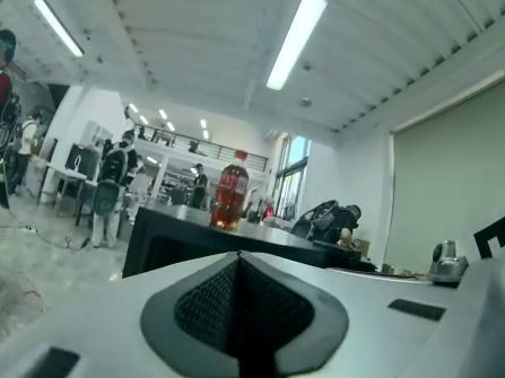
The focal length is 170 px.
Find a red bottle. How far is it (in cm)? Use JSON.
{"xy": [228, 196], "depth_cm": 32.9}
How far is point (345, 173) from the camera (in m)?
2.58
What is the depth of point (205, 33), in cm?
172.3
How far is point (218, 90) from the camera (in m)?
2.84
